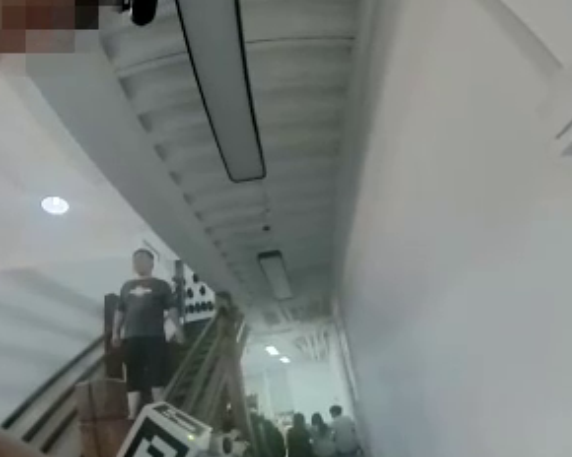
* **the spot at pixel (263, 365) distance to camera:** 4.87 m
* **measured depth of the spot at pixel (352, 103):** 1.61 m
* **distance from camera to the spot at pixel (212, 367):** 2.51 m
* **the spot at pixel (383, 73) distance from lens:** 1.07 m
